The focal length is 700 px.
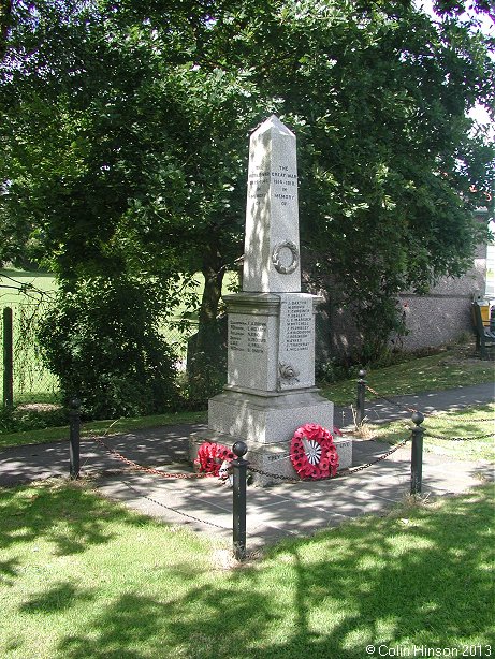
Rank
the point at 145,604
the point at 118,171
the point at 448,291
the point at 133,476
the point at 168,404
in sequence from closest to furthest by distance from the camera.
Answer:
1. the point at 145,604
2. the point at 133,476
3. the point at 118,171
4. the point at 168,404
5. the point at 448,291

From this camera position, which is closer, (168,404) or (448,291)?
(168,404)

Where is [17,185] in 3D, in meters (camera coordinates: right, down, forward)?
(-3.56, -2.24, 10.77)

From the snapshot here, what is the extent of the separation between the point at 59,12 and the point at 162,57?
1.79 m

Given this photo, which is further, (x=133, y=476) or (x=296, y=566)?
(x=133, y=476)

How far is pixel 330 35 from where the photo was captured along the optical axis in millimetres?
10961

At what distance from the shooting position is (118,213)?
12000 millimetres

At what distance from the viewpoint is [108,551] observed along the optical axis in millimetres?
5883

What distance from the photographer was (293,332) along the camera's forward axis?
848cm

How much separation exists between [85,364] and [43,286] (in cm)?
1807

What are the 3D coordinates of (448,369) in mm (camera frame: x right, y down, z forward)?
(4924, 987, 17047)

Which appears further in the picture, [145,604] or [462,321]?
[462,321]

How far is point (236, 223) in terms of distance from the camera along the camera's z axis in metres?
11.8

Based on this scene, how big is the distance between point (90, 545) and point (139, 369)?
24.1ft

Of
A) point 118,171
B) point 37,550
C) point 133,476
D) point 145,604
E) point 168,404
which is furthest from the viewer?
point 168,404

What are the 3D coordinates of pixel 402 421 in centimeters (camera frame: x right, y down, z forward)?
(255, 152, 1148)

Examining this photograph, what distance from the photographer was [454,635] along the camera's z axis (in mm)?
4434

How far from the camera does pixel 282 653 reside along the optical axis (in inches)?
168

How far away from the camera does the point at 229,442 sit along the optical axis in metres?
8.41

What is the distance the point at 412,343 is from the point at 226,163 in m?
11.9

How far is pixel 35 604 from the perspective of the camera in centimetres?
491

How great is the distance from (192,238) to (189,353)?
2913 millimetres

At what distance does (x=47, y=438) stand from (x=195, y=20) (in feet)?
25.9
